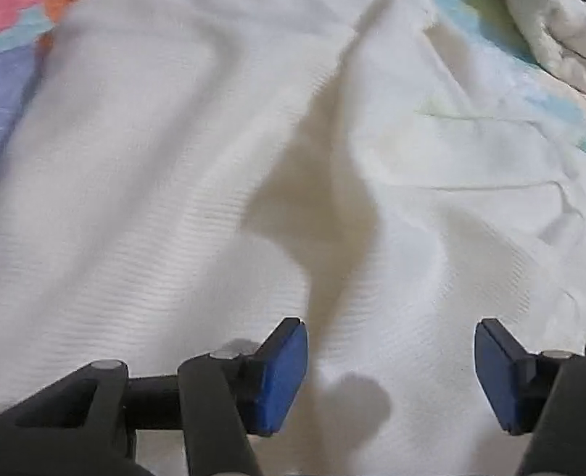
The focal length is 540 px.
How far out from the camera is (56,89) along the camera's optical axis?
221 millimetres

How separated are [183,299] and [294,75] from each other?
0.447 ft

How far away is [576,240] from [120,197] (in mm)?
240

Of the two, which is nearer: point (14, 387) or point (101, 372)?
point (101, 372)

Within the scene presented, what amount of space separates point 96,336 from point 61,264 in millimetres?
29

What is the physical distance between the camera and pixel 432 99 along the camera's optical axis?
29.7 centimetres

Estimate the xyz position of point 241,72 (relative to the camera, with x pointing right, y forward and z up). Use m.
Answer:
(-0.026, 0.253, 0.079)

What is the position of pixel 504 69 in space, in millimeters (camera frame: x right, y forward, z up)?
(184, 438, 150)

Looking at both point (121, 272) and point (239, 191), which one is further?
point (239, 191)

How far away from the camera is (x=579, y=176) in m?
0.307

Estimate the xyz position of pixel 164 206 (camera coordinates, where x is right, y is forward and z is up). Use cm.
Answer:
(-4.8, 19.6, 1.1)

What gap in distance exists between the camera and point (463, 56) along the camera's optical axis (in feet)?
1.269

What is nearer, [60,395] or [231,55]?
[60,395]

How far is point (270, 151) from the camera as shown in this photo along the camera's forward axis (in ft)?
0.742

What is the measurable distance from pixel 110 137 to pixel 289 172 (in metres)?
0.077

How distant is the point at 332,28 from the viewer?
304mm

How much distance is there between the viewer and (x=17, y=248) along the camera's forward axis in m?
0.166

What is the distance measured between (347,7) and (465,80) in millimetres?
101

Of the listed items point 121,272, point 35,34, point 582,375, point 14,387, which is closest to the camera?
point 582,375

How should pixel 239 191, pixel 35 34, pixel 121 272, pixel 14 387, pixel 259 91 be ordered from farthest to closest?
1. pixel 35 34
2. pixel 259 91
3. pixel 239 191
4. pixel 121 272
5. pixel 14 387

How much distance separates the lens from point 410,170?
0.801 ft

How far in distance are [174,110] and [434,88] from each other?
0.160 m

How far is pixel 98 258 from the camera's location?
17.7 centimetres
